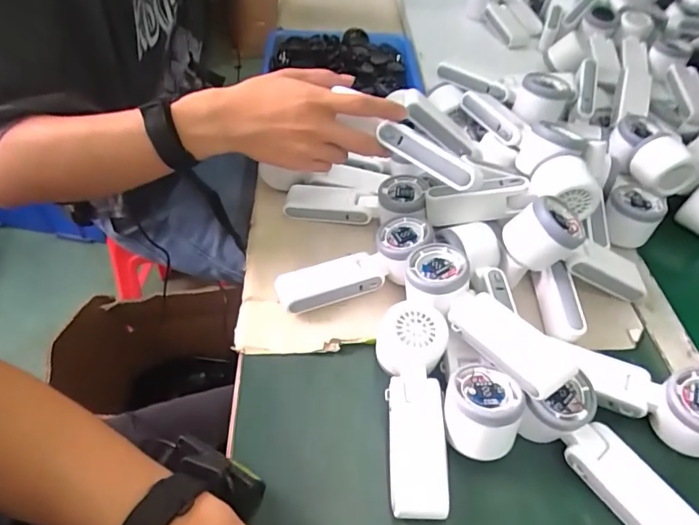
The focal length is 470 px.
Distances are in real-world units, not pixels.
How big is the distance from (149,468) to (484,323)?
0.894 feet

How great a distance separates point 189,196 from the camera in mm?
780

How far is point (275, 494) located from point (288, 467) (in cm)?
2.3

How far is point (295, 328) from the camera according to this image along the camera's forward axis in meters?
0.462

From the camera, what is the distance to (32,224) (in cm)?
161.5

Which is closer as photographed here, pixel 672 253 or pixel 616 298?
pixel 616 298

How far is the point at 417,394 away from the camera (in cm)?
39.2

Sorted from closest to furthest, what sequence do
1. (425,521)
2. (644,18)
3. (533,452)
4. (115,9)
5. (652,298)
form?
(425,521) → (533,452) → (652,298) → (115,9) → (644,18)

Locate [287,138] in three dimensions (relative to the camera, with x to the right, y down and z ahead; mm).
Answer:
(-56, -113, 428)

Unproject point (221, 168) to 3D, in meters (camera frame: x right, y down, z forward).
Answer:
(-0.202, -0.148, 0.746)

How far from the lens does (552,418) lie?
1.177ft

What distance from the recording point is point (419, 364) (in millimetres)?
394

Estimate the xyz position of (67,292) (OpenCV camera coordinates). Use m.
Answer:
(-0.907, 0.097, 1.518)

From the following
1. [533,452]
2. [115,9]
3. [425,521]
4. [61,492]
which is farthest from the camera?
[115,9]

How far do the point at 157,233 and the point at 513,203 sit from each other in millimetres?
589

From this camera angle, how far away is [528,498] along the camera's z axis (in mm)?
367

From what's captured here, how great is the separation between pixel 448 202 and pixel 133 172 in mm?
319

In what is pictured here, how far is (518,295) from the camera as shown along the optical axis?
1.676ft

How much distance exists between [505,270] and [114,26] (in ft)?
1.961

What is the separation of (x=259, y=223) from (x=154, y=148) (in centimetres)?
16.2

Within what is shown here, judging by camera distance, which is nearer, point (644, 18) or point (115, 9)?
point (115, 9)

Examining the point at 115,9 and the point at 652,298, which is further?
the point at 115,9

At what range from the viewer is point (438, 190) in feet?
1.638
